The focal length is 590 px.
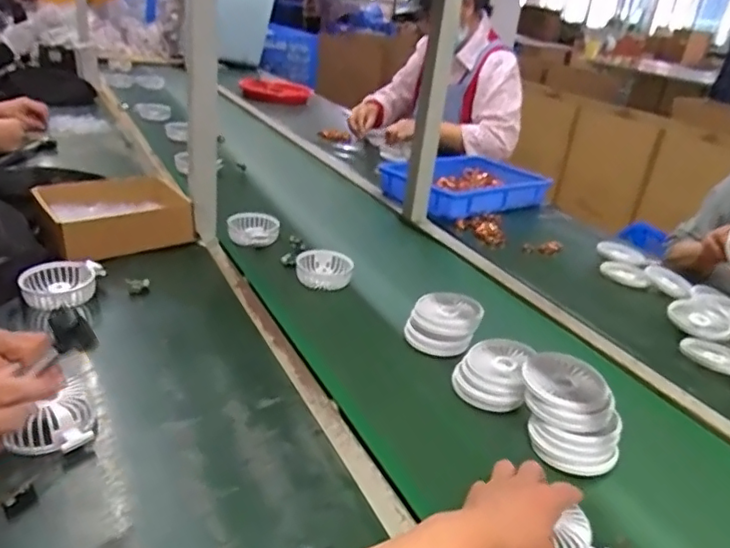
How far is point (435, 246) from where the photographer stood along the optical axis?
1184 mm

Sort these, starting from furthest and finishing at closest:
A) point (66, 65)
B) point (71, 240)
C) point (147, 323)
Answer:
point (66, 65), point (71, 240), point (147, 323)

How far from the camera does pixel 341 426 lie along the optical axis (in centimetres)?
62.6

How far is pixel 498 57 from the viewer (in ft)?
5.134

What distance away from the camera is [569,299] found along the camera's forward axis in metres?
1.010

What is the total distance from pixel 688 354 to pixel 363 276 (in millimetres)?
640

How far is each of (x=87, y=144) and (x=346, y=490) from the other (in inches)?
49.95

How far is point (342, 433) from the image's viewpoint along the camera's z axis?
0.614 metres

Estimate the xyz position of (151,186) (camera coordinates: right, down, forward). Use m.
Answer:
(-0.383, -0.157, 1.054)

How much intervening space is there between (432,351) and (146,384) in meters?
0.360

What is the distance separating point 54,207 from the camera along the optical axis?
1005 mm

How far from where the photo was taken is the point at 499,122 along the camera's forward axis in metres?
1.569

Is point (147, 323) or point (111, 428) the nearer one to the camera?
point (111, 428)

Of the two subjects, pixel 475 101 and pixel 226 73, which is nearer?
pixel 475 101

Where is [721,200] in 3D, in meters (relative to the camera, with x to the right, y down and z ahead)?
(0.733, -0.151, 1.208)

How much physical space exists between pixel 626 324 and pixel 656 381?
17.1 cm

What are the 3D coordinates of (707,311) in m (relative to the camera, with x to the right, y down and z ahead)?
(0.533, 0.058, 0.914)

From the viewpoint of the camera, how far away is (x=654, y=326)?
92.9 centimetres

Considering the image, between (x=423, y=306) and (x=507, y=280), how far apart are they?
0.284 meters

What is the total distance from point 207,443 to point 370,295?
0.682 meters

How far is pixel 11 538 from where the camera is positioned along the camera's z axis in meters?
0.476

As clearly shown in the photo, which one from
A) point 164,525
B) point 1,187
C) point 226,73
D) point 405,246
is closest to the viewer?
point 164,525

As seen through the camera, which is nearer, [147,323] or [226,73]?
[147,323]
